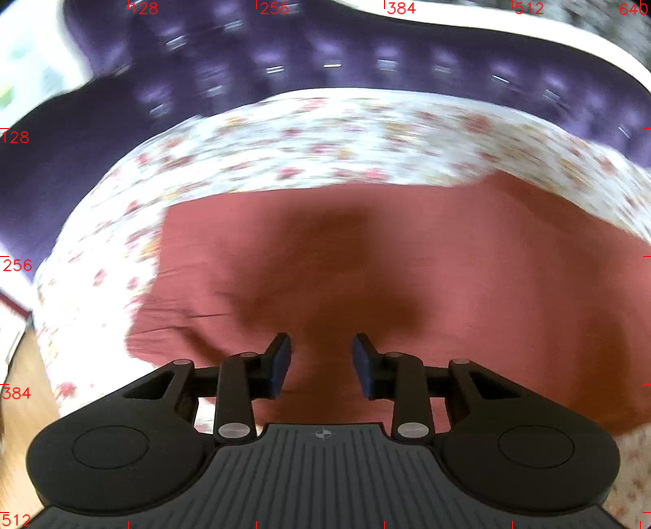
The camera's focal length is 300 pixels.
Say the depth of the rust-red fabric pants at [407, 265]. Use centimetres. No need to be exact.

approx. 21 cm

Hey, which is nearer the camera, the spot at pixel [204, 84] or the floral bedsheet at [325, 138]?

the floral bedsheet at [325, 138]

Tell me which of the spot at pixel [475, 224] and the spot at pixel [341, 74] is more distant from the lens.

the spot at pixel [341, 74]

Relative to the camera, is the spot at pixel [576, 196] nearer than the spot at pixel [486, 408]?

no

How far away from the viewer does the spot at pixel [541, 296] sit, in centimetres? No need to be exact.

approx. 18 cm

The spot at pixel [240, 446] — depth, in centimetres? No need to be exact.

approx. 6 cm

